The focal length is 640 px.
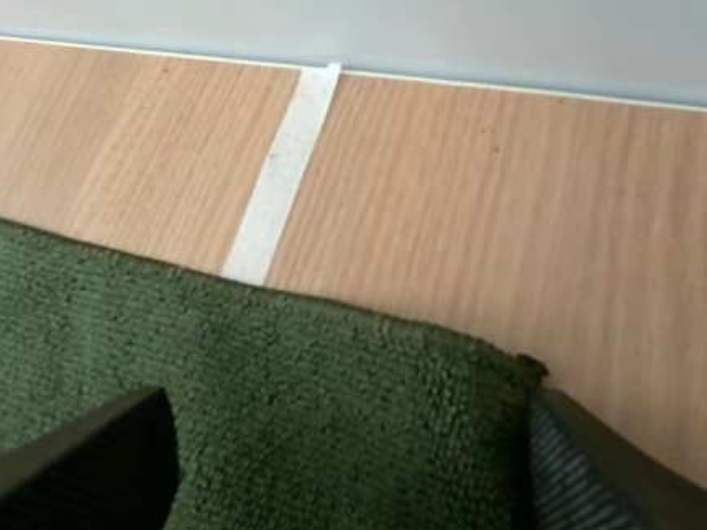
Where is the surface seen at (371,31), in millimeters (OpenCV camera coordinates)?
(5, -59, 159)

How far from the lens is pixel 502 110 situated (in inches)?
5.89

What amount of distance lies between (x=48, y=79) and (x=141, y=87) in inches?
1.42

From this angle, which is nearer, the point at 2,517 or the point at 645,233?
the point at 2,517

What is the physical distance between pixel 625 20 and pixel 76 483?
129 mm

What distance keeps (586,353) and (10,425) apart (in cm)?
13.7

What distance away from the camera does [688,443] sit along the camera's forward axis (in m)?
0.113

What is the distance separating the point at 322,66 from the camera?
0.574 ft

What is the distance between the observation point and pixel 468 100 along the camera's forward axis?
0.504ft

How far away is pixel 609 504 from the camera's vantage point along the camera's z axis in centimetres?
7.5

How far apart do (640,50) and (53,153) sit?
16.3 cm

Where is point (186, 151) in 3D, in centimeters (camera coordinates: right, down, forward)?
(-4.5, -3.1, 17.8)

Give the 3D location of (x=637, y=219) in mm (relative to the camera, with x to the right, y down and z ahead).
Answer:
(61, -10, 130)

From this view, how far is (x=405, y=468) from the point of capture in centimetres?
12.7

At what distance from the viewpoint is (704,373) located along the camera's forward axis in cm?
11.6

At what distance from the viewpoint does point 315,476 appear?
0.134 meters

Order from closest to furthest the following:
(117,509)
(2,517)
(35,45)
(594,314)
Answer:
(2,517)
(117,509)
(594,314)
(35,45)

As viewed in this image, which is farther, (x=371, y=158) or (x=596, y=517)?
(x=371, y=158)

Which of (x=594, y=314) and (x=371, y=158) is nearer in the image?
(x=594, y=314)

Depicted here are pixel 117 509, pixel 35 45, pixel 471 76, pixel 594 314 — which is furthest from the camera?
pixel 35 45

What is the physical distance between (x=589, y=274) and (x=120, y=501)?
0.095 m

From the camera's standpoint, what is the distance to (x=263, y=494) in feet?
0.448

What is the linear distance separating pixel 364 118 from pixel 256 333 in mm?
60
